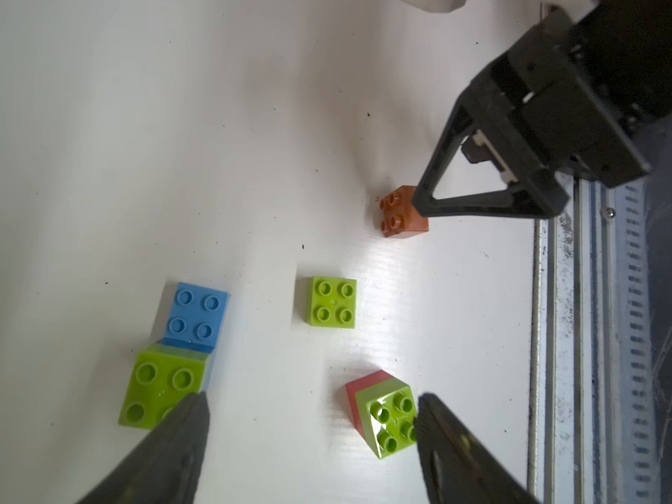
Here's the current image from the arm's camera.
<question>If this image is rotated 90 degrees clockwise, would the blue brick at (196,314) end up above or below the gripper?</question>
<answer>above</answer>
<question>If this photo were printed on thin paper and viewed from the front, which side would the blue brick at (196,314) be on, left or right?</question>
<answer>left</answer>
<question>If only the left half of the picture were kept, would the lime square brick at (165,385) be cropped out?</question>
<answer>no</answer>
